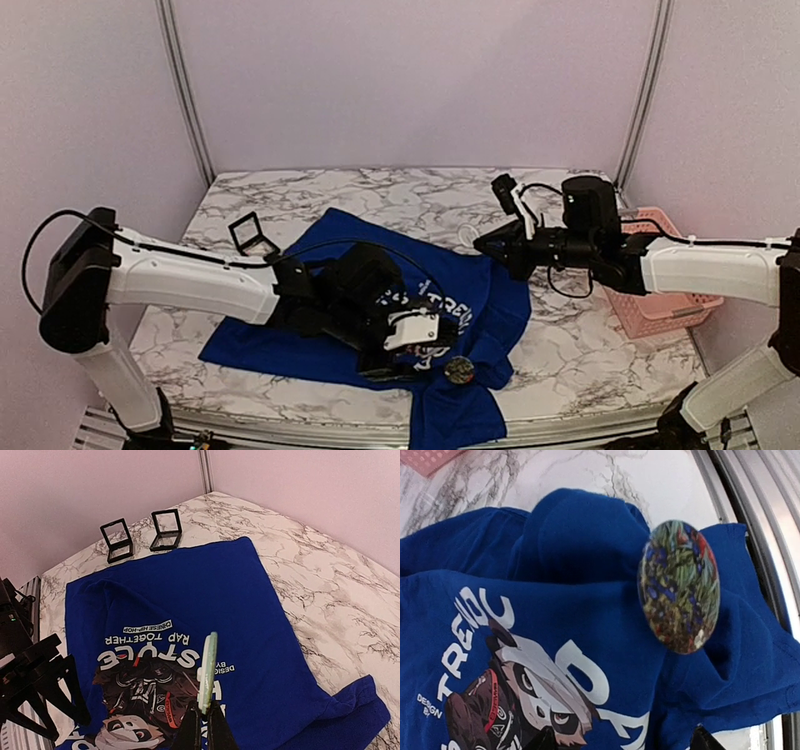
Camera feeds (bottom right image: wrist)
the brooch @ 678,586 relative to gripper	right 1.6 cm, up 6.3 cm, forward 0.7 cm
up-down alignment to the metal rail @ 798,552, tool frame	up 6.2 cm
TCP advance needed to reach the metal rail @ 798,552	11.4 cm
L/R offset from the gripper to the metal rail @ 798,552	right 14.9 cm
